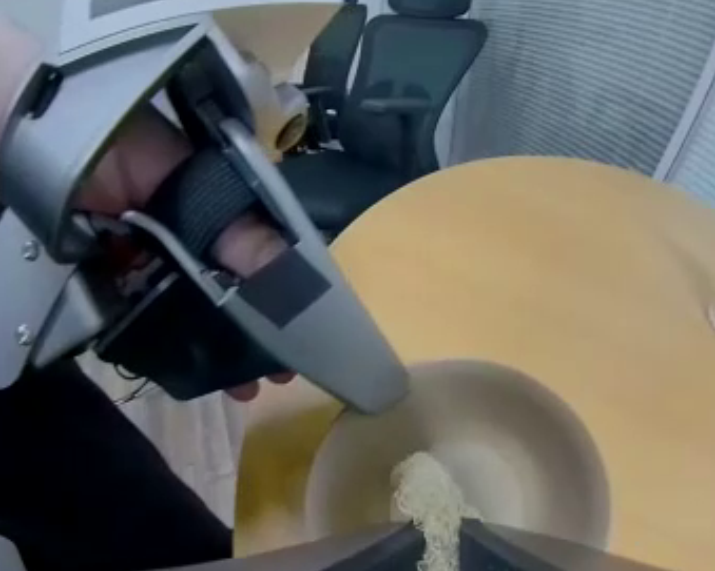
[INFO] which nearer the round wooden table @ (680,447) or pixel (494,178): The round wooden table @ (680,447)
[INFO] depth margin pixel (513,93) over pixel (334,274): 105.6 centimeters
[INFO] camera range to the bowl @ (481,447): 12.9 centimeters
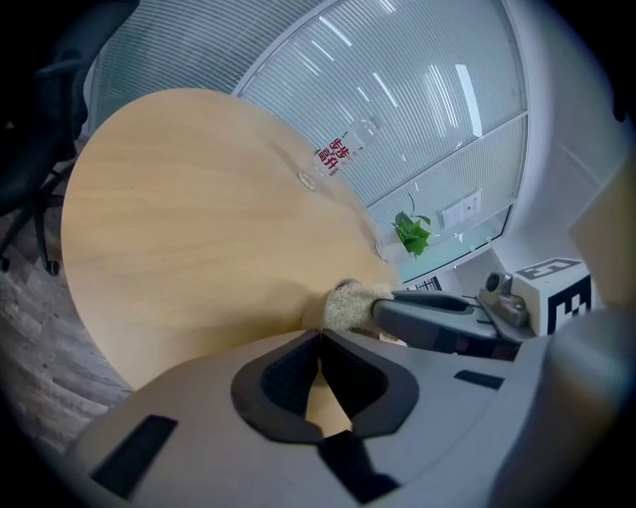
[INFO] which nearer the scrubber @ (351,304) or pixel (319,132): The scrubber @ (351,304)
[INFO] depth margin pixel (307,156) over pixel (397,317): 39.1 centimeters
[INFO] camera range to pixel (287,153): 37.0 centimeters
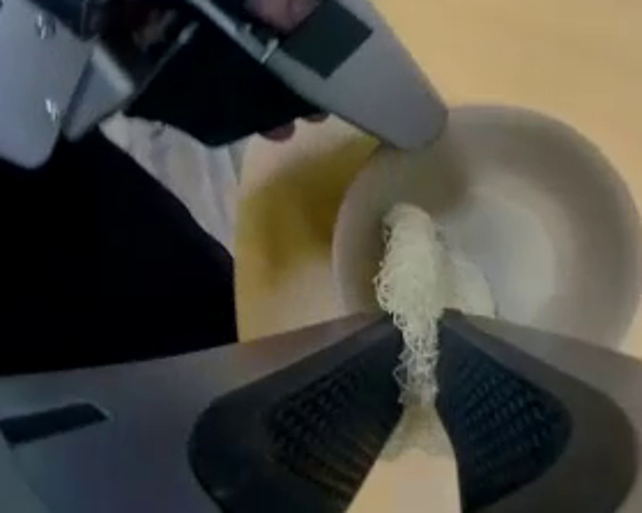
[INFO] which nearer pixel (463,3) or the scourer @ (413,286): The scourer @ (413,286)
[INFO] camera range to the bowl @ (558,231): 13.2 centimeters
